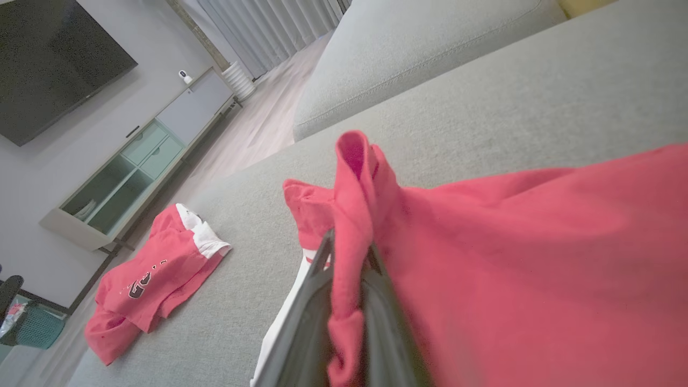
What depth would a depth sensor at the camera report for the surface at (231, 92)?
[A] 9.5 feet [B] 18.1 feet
[A]
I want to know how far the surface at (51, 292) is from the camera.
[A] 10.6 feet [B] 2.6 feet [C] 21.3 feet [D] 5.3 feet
[D]
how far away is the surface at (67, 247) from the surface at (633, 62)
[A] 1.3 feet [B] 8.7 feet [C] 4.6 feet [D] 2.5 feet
[B]
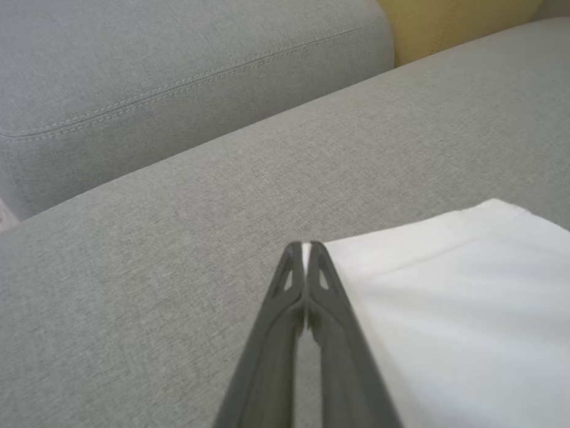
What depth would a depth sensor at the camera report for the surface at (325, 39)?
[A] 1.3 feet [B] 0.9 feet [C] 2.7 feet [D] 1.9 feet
[A]
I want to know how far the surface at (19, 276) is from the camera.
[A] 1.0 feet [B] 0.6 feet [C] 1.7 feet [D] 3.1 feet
[B]
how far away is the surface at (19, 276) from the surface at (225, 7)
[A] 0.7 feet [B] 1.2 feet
[B]
